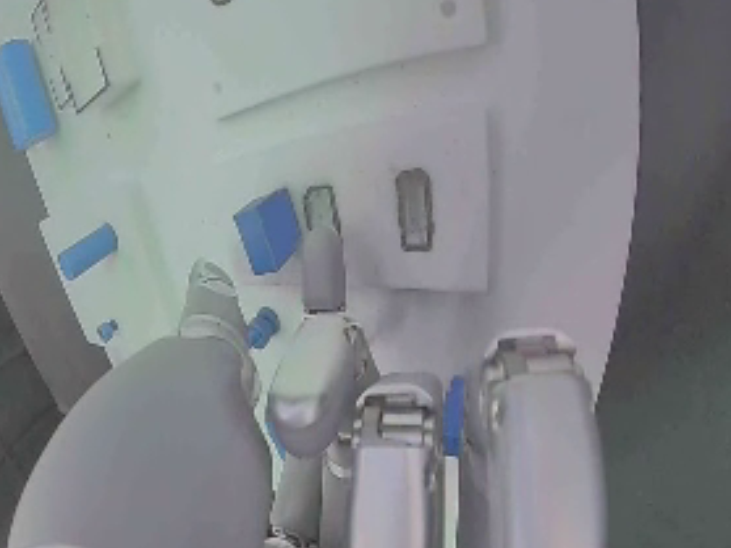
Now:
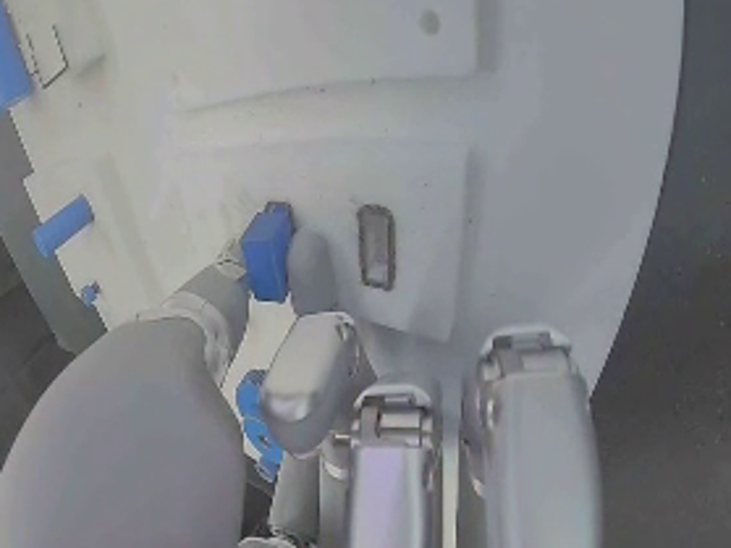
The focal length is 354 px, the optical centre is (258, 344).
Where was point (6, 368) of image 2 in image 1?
[4, 442]
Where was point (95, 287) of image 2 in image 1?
[112, 324]
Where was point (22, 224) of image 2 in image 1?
[32, 274]
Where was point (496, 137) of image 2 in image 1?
[506, 96]
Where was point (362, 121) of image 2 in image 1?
[394, 101]
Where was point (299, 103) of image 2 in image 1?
[336, 95]
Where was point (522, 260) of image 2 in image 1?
[541, 200]
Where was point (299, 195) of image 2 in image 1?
[340, 175]
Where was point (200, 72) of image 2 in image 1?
[243, 75]
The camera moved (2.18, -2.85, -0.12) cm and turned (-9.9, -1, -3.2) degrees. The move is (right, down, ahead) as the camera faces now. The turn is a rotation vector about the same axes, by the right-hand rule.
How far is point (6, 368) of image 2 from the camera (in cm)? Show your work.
In image 1: (4, 442)
Lens distortion: too large to triangulate
Depth ≈ 105.3 cm
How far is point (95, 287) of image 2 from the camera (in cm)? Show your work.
In image 1: (112, 324)
Lens distortion: too large to triangulate
Depth ≈ 26.4 cm
